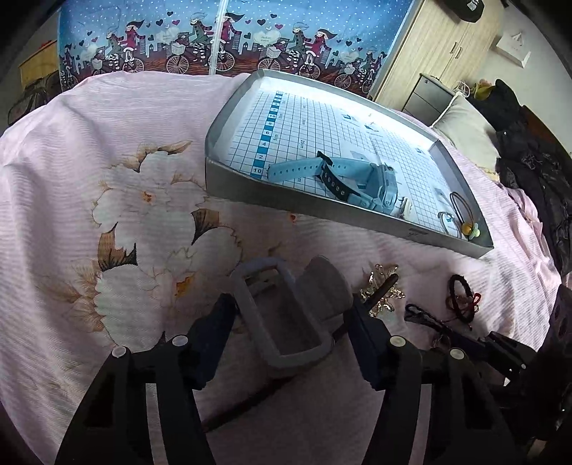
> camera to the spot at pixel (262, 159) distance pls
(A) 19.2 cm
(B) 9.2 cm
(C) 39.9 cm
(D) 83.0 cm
(A) 19.2 cm
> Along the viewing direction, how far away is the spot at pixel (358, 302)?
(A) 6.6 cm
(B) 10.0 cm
(B) 10.0 cm
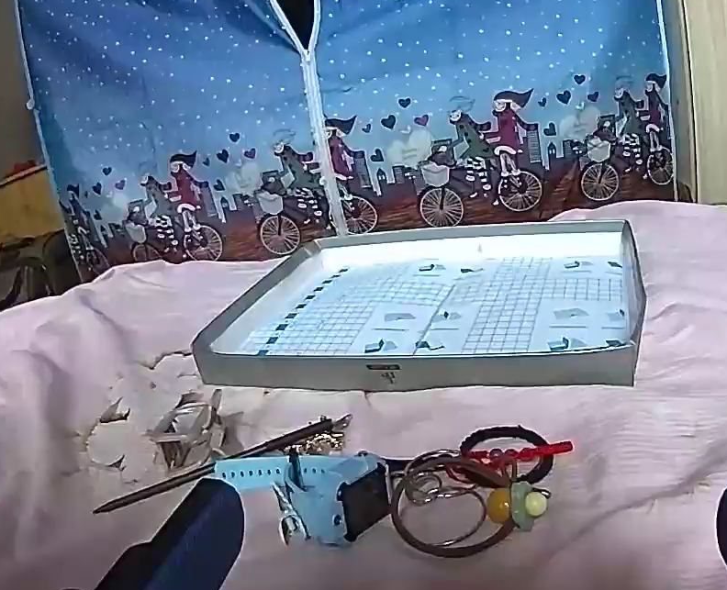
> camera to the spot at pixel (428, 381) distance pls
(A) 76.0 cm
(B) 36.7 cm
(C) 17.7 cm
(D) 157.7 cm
(B) 36.7 cm
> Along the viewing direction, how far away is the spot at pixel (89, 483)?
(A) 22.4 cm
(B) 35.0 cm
(B) 35.0 cm
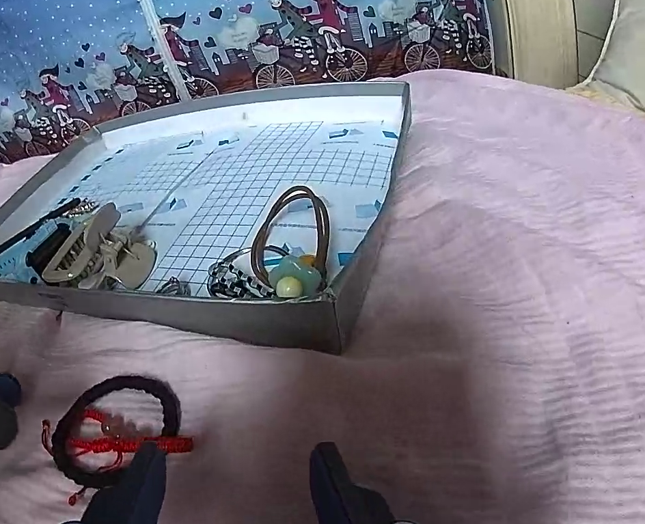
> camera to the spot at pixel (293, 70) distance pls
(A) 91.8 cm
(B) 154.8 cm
(A) 91.8 cm
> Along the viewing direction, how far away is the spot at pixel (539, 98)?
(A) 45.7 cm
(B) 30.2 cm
(B) 30.2 cm
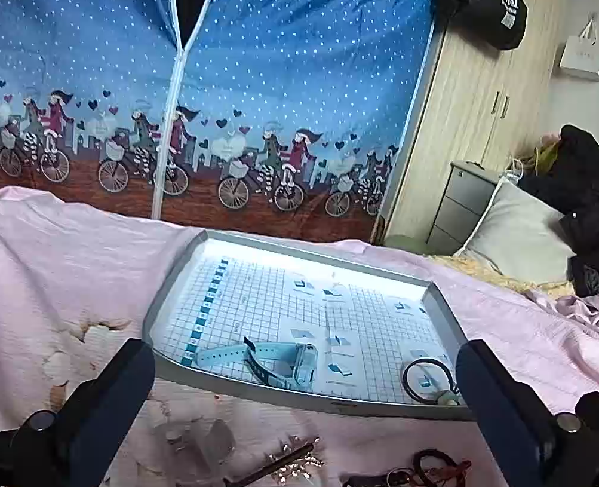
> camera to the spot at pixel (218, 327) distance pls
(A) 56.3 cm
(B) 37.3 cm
(B) 37.3 cm
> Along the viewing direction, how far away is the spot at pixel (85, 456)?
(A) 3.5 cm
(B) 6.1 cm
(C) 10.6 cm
(B) 6.1 cm
